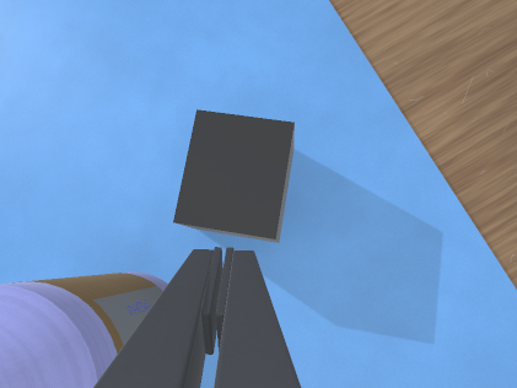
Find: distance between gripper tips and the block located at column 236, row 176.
Roughly 6.6 centimeters.
